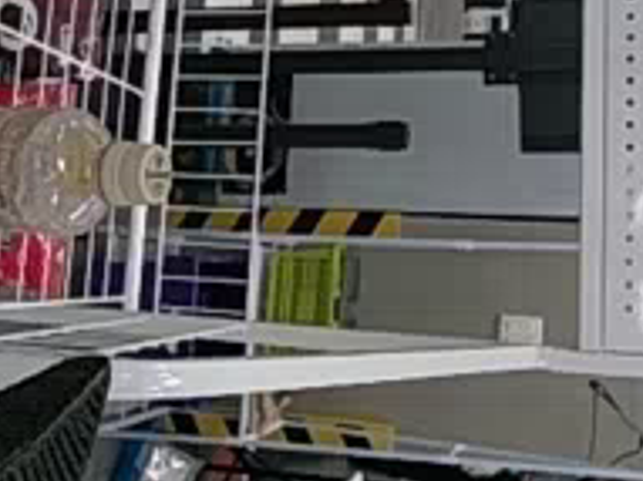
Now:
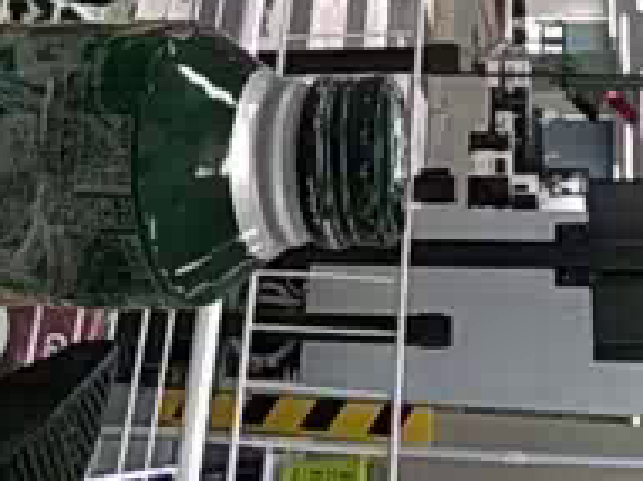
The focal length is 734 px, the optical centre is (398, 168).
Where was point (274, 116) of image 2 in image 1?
out of view
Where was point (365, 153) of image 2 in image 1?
out of view
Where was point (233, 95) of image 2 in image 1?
out of view
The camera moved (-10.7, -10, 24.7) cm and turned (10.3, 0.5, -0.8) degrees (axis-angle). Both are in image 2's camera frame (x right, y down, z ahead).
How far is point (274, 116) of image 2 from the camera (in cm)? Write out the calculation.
Same point in image 1: out of view, so can't triangulate
Depth: about 14.8 cm
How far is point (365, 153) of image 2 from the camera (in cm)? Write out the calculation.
Same point in image 1: out of view, so can't triangulate
Depth: about 14.5 cm
